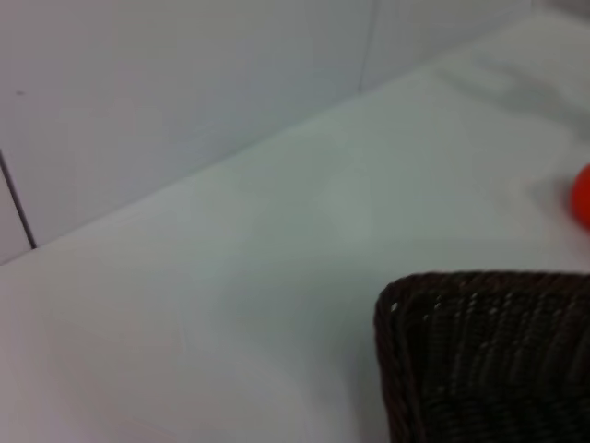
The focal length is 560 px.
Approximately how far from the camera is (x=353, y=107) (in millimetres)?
621

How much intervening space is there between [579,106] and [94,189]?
546mm

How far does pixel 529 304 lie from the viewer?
36.9 centimetres

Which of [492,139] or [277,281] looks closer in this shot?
[277,281]

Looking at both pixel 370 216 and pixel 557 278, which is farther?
pixel 370 216

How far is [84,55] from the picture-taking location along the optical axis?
36.6 centimetres

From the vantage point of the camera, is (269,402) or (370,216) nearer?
(269,402)

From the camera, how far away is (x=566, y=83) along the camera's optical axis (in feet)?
2.274

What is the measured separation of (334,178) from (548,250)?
19.8cm

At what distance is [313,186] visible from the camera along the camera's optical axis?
52.8 cm

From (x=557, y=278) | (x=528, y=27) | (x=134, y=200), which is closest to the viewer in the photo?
(x=557, y=278)

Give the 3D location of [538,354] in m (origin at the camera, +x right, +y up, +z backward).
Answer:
(0.171, -0.090, -0.388)

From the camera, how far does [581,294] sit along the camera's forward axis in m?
0.369

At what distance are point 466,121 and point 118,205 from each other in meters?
0.381

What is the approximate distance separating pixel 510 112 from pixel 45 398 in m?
0.545

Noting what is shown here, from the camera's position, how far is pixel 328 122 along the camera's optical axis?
23.53 inches

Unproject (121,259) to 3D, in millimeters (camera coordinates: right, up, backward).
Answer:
(-135, -29, -455)

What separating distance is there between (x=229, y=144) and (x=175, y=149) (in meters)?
0.063

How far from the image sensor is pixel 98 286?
43.5cm

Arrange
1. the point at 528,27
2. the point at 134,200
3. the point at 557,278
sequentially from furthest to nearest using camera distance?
the point at 528,27
the point at 134,200
the point at 557,278

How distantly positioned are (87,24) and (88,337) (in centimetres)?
21.2

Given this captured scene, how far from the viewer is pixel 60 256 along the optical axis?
17.72 inches

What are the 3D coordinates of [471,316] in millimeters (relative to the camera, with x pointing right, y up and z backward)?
(119, -60, -368)
